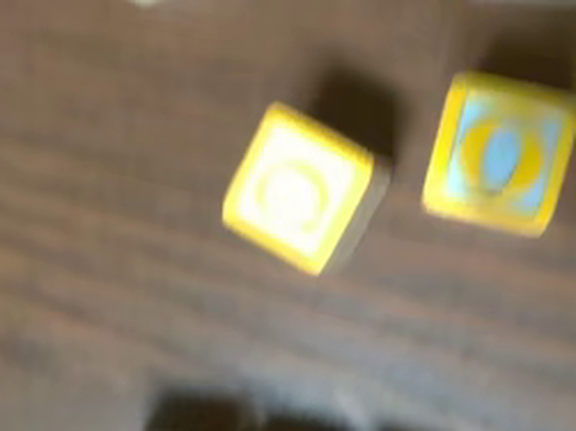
Estimate how far from the lens the surface at (212, 427) is. No need to be exact. Say it as you would aloud.
Answer: Nine inches.
Does the surface at (331, 315) fall at a range of less than 19 inches from the camera? Reply YES or NO.
Answer: YES.
Along the viewing direction, how far away is the surface at (489, 345)? No need to be exact. Say it as you would aloud.
Answer: Eight inches.
For the surface at (508, 111) and the surface at (368, 351), which is farther from the camera?
Answer: The surface at (368, 351).
What's the distance to the surface at (19, 170) from the camera position? No need to be exact. Say it as you would aloud.
Answer: Nine inches.
depth from camera for the surface at (58, 173)
No need to be exact. Say it as you would aloud.
Answer: Nine inches.
